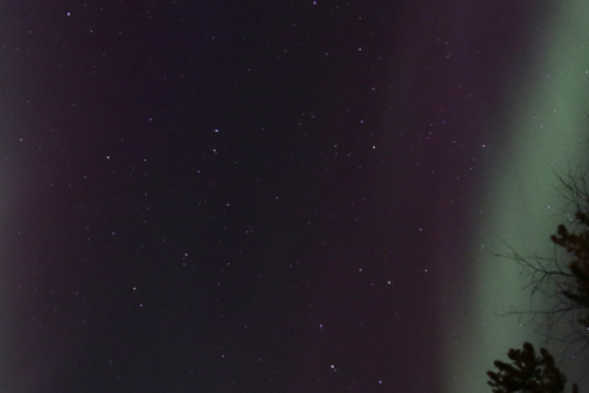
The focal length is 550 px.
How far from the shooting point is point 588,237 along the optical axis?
8.55 m

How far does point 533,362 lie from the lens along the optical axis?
18.9 m

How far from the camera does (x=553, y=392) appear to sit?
17959 mm

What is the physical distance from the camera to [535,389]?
1832cm
